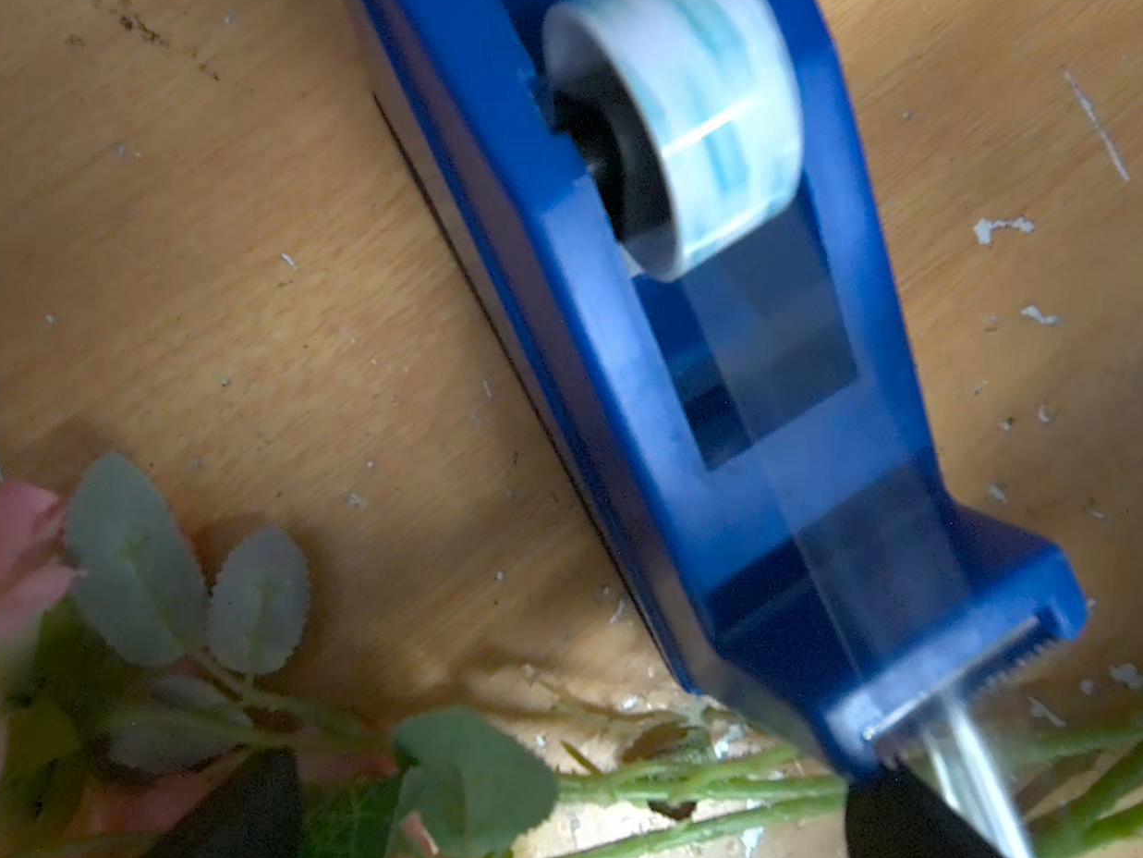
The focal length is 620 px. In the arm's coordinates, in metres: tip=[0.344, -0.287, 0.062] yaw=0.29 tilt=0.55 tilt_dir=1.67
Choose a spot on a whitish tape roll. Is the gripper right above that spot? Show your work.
Whitish tape roll: at (671, 20)
Spot straight below the gripper: (533, 678)
Error right in the picture ≈ 0.011 m
Error up in the picture ≈ 0.094 m
Picture right, in the arm's axes = (cos(yaw), sin(yaw)) = (cos(0.29), sin(0.29)) = (0.958, 0.286)
Picture up, in the arm's axes = (-sin(yaw), cos(yaw)) = (-0.286, 0.958)
Move = error right × picture right + error up × picture up = 0.011 × (0.958, 0.286) + 0.094 × (-0.286, 0.958) = (-0.016, 0.093) m
New position = tip + move = (0.344, -0.287) + (-0.016, 0.093) = (0.328, -0.194) m
Length of the move = √((-0.016)² + 0.093²) = 0.094 m
Lined up (within 0.02 m)? 0.094 ≥ 0.02, so no
